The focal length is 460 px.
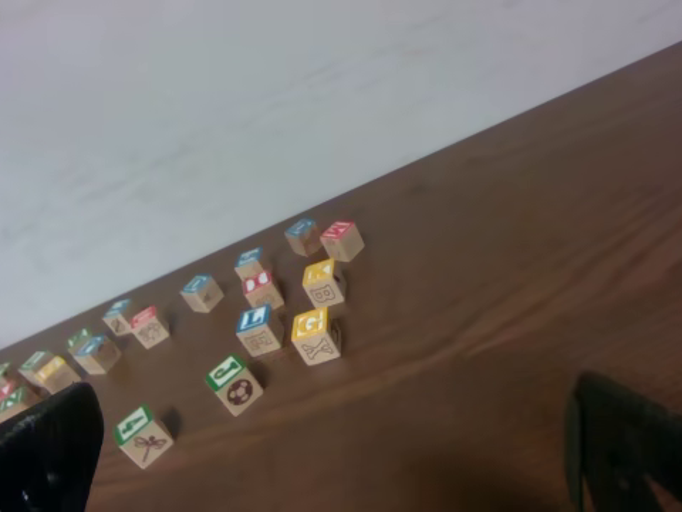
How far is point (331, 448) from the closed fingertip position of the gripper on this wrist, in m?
0.22

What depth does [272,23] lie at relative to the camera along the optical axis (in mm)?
516

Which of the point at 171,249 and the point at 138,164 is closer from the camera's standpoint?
the point at 138,164

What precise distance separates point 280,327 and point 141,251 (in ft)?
1.03

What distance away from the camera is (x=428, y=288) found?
39.1 centimetres

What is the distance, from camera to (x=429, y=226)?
468 mm

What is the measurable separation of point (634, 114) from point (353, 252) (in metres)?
0.33

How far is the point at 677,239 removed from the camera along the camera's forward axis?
324 millimetres

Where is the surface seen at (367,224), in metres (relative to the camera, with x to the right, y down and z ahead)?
(0.029, -0.036, 0.528)

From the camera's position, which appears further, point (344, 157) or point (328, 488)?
point (344, 157)

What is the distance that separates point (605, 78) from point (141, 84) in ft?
1.86

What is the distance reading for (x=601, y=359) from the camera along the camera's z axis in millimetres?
274

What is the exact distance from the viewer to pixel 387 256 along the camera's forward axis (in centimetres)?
45.6

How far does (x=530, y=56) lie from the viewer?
1.867ft

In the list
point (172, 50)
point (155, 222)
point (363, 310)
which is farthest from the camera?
point (155, 222)

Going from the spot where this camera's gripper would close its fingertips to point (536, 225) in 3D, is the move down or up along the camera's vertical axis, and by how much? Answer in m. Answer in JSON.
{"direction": "up", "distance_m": 0.061}

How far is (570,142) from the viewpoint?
491 millimetres

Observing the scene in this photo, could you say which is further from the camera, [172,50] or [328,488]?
[172,50]

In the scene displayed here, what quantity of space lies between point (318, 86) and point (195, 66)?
0.15 metres

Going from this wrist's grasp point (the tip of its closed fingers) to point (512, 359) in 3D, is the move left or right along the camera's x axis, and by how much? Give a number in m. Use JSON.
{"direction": "right", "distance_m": 0.113}

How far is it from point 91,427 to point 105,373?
0.46 meters

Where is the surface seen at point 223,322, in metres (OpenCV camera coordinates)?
(-0.123, 0.069, 0.479)

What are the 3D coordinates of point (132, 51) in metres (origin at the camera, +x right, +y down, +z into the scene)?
(-0.237, -0.232, 0.512)

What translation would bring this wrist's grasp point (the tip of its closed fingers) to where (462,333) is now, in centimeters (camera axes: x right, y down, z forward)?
(9.0, 2.1, 23.9)

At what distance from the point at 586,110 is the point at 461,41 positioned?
0.541 feet

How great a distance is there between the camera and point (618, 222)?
14.29 inches

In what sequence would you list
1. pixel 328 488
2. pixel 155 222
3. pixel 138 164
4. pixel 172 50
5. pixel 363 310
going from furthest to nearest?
pixel 155 222, pixel 138 164, pixel 172 50, pixel 363 310, pixel 328 488
